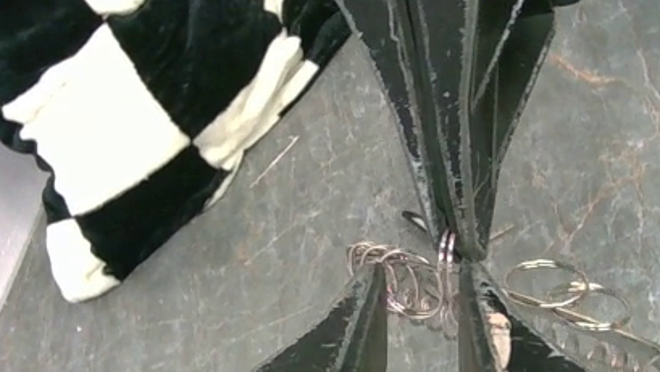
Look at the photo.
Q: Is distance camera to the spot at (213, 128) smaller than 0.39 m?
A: no
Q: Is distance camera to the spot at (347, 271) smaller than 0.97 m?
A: yes
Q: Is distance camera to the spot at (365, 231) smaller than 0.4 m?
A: no
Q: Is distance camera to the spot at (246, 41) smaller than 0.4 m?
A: no
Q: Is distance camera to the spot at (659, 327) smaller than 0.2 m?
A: no
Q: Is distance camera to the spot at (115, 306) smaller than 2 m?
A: yes
